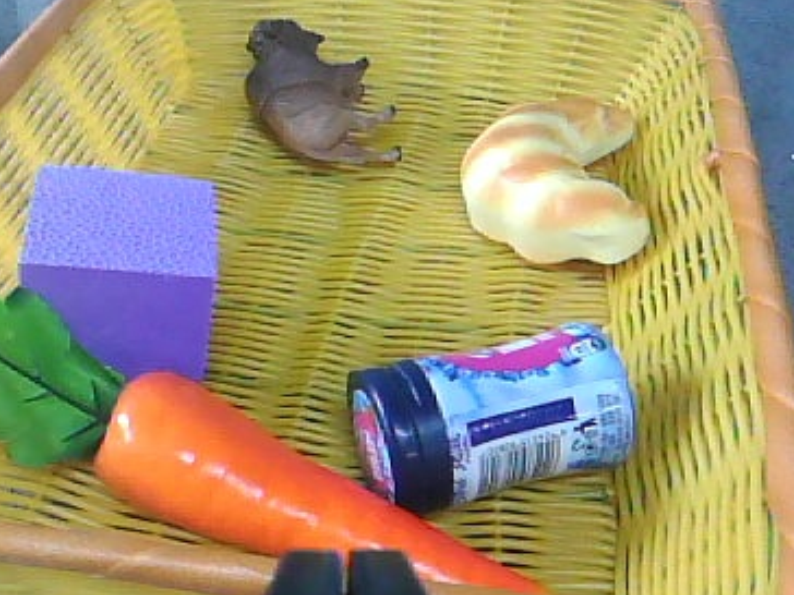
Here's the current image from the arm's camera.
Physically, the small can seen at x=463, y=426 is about 8.6 cm in length.
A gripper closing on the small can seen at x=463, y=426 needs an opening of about 4.1 cm.
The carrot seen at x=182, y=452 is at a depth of 31.1 cm.
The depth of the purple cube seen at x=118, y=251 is 33.9 cm.
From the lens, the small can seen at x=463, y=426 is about 31.5 cm away.
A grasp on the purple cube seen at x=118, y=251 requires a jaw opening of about 5.9 cm.
